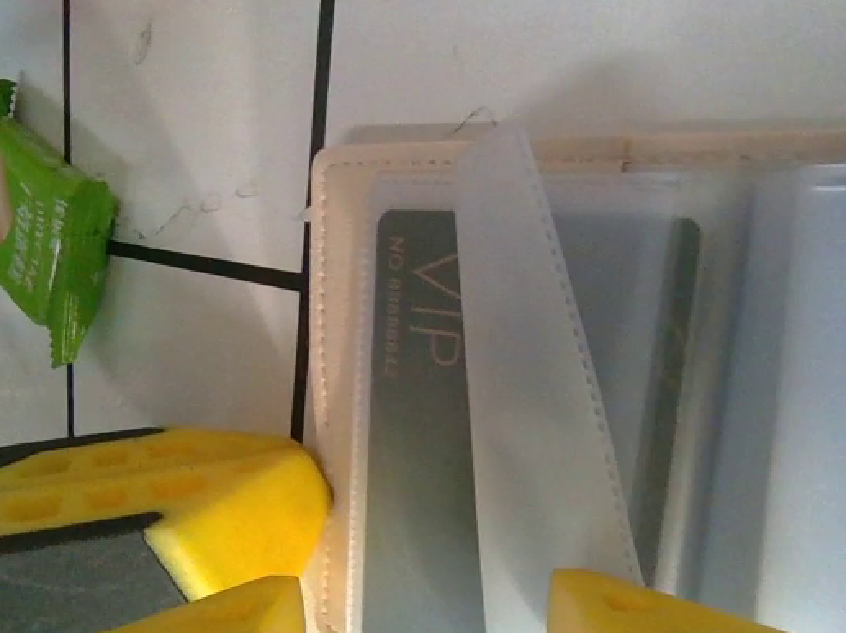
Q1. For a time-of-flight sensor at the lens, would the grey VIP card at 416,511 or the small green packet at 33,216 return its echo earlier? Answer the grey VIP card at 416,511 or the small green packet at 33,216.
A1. the grey VIP card

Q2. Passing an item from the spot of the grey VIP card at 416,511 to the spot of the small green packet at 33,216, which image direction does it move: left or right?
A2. left

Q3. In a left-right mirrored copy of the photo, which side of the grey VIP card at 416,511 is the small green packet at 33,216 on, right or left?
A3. right

